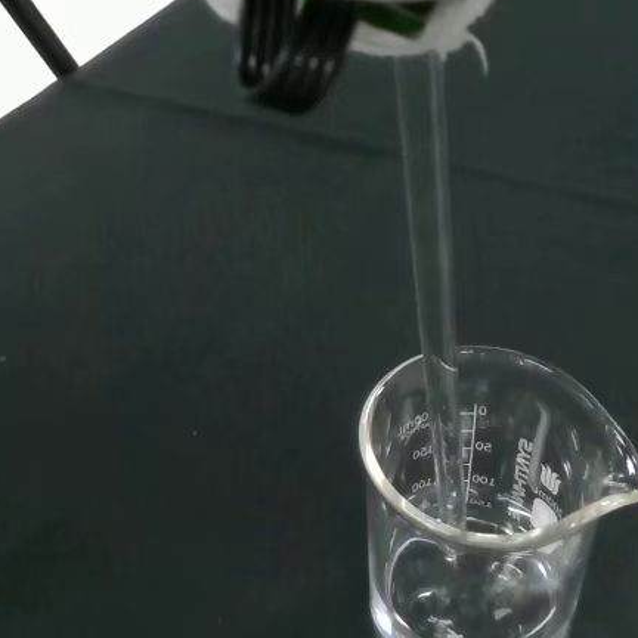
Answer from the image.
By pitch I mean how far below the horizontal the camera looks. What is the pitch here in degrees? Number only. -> 43
